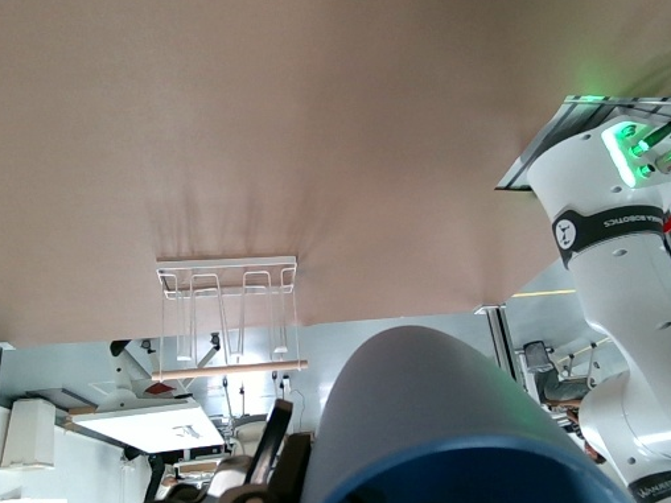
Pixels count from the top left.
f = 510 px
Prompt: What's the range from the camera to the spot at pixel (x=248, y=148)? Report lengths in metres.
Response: 0.605 metres

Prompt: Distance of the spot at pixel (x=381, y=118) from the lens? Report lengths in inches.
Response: 23.0 inches

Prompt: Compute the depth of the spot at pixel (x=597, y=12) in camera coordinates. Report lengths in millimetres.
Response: 482 millimetres

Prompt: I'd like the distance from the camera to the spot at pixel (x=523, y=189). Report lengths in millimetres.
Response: 771 millimetres

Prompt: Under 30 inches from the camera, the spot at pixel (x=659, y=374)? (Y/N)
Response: Y

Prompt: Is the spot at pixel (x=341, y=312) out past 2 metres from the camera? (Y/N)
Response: N

